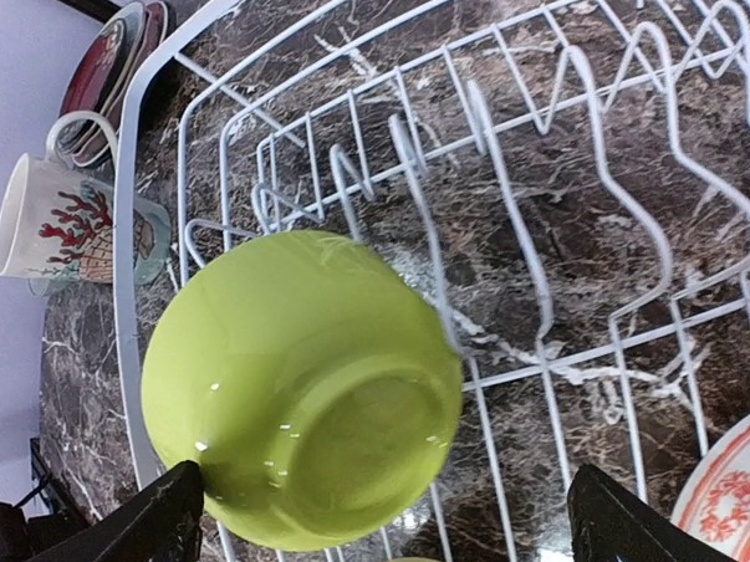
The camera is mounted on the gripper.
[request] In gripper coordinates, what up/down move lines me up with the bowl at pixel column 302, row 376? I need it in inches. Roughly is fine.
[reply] up 1
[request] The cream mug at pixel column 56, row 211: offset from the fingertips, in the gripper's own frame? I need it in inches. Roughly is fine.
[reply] left 9; up 1; forward 7
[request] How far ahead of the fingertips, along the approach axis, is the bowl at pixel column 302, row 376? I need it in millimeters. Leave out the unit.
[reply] 18
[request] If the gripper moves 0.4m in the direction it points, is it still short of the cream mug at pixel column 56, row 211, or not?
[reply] no
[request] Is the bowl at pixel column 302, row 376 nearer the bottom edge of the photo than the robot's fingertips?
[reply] no
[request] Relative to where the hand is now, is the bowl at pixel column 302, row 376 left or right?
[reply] left
